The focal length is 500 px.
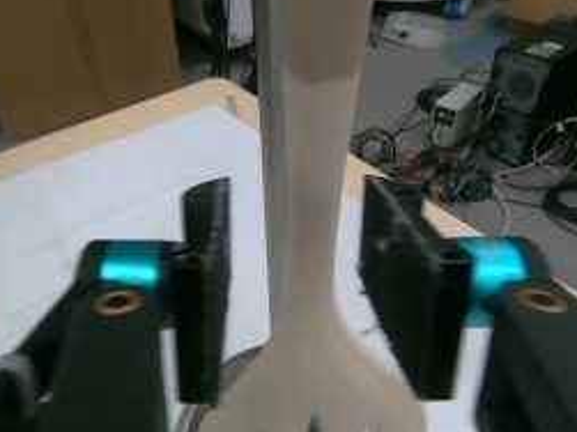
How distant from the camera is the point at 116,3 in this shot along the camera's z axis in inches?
69.41

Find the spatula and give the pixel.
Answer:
(311, 157)

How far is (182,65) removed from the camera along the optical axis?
7.307 ft

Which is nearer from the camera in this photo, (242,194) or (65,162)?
(242,194)

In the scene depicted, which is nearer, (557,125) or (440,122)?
(557,125)

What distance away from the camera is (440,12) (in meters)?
2.616

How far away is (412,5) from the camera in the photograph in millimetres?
2615

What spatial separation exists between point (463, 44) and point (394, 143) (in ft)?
3.065

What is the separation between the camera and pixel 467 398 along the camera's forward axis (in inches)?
13.40

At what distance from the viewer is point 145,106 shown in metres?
0.668

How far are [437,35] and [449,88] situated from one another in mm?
551

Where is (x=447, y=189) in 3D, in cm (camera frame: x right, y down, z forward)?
(46.3, -7.9, 151.9)

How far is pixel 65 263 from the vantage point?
0.435 m

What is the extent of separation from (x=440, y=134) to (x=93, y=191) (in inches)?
53.79

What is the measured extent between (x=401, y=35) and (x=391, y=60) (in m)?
0.279

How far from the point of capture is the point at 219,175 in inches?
21.02

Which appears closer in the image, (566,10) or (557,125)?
(557,125)

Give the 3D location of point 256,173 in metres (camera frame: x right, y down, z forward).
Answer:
(-0.036, -0.046, 0.536)
